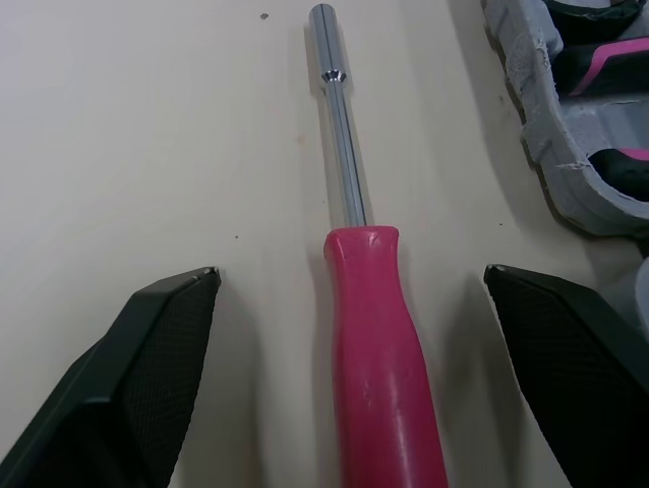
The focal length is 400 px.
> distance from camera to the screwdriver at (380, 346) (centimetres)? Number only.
8.1
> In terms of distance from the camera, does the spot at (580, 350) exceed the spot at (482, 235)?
No.
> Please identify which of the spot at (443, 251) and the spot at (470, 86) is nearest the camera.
spot at (443, 251)
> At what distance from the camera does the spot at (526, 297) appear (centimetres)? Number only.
8.1
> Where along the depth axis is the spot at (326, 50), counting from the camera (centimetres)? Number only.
12.3
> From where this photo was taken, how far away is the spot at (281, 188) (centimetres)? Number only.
11.3
